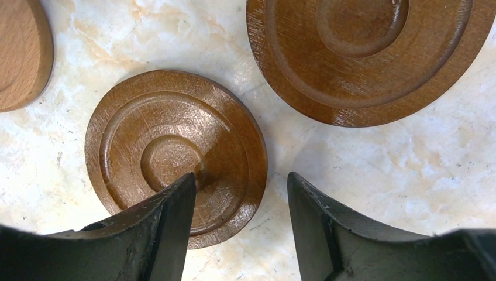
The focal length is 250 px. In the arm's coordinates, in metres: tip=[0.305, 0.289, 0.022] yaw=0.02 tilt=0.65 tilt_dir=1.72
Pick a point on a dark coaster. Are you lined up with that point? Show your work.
Dark coaster: at (175, 158)
Spot straight below the gripper: (241, 177)
Gap right in the picture ~ -0.040 m
Gap up in the picture ~ 0.010 m
Picture right, in the arm's axes = (cos(yaw), sin(yaw)) = (cos(0.02), sin(0.02)) = (1.000, 0.020)
Picture up, in the arm's axes = (-sin(yaw), cos(yaw)) = (-0.020, 1.000)
Move = gap right * picture right + gap up * picture up = -0.040 * (1.000, 0.020) + 0.010 * (-0.020, 1.000) = (-0.040, 0.009) m
Goal = tip + move = (0.305, 0.289) + (-0.040, 0.009) = (0.265, 0.298) m
Distance to move = sqrt((-0.040)**2 + 0.009**2) = 0.041 m
Lined up (within 0.02 m)? 0.041 >= 0.02, so no
